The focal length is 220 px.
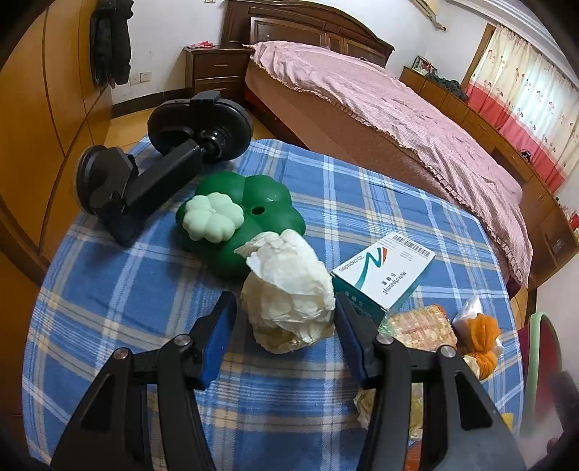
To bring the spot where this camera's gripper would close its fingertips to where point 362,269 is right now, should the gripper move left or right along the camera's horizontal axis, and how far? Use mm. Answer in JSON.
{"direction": "right", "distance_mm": 53}

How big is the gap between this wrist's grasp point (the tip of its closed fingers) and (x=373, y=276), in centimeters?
6.1

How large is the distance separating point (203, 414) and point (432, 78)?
362.1cm

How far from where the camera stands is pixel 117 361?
0.180 ft

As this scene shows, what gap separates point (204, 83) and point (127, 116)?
0.722m

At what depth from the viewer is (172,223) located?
16.4 cm

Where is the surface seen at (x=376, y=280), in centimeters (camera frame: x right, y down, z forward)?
(6.0, 2.7, 13.8)

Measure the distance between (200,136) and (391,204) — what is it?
0.711 feet

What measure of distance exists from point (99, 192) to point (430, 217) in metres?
0.346

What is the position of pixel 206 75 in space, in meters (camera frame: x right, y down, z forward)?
(-0.551, -1.123, 1.145)

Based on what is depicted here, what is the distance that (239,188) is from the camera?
0.538 ft

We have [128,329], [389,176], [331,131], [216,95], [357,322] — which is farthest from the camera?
[331,131]

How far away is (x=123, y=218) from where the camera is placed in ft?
0.399

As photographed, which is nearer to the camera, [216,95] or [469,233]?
[216,95]

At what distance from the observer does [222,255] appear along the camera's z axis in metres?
0.132

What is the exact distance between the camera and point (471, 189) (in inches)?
21.06

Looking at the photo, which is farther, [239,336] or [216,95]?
[216,95]

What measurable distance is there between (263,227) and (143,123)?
1690mm

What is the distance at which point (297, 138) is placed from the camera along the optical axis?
1109mm

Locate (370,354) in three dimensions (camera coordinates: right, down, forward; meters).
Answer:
(0.031, 0.042, 0.070)

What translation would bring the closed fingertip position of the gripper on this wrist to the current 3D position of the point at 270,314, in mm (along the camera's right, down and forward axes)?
(-7, -1, -33)

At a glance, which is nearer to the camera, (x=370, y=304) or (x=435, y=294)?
(x=370, y=304)

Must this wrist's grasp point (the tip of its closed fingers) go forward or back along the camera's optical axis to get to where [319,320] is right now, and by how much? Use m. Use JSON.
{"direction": "back", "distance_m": 0.029}

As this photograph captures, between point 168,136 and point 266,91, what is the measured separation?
4.214 feet

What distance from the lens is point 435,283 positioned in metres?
0.187

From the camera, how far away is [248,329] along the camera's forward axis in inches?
5.16

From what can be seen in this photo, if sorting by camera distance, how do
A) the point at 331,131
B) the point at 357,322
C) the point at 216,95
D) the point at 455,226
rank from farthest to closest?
the point at 331,131 > the point at 455,226 > the point at 216,95 > the point at 357,322
